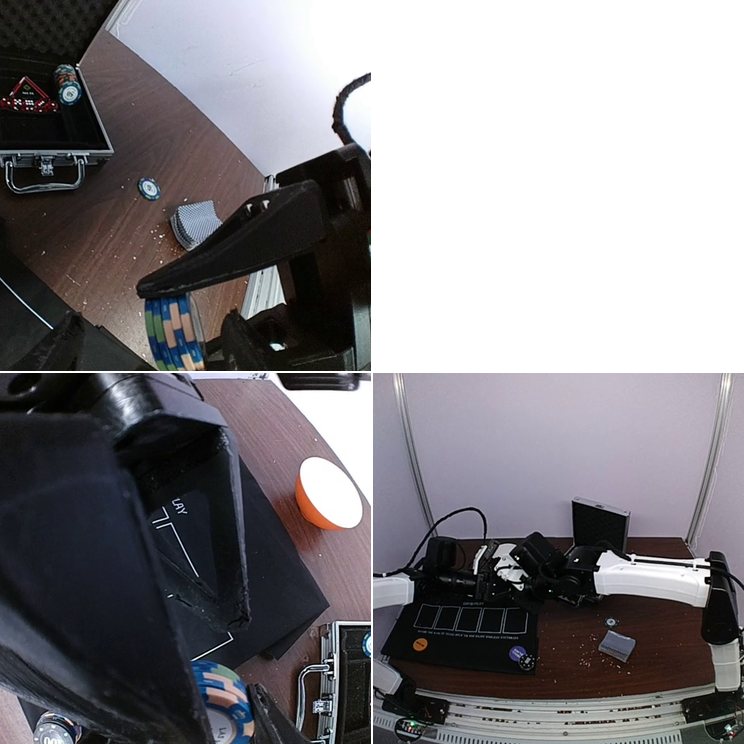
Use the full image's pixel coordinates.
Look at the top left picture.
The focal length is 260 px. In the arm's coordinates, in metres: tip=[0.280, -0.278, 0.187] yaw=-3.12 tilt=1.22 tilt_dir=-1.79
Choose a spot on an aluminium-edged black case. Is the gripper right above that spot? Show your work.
Aluminium-edged black case: pixel (28, 157)
Spot straight below the gripper: (154, 326)
Gap right in the picture ~ -0.083 m
Gap up in the picture ~ 0.194 m
Picture right, in the arm's axes = (cos(yaw), sin(yaw)) = (cos(-3.12), sin(-3.12)) = (-1.000, -0.022)
Picture up, in the arm's axes = (-sin(yaw), cos(yaw)) = (0.022, -1.000)
Move = gap right * picture right + gap up * picture up = -0.083 * (-1.000, -0.022) + 0.194 * (0.022, -1.000) = (0.087, -0.192) m
Goal = tip + move = (0.280, -0.278) + (0.087, -0.192) = (0.367, -0.470) m
Distance to move = sqrt(0.087**2 + (-0.192)**2) = 0.211 m
Lined up (within 0.02 m)? 0.211 >= 0.02, so no
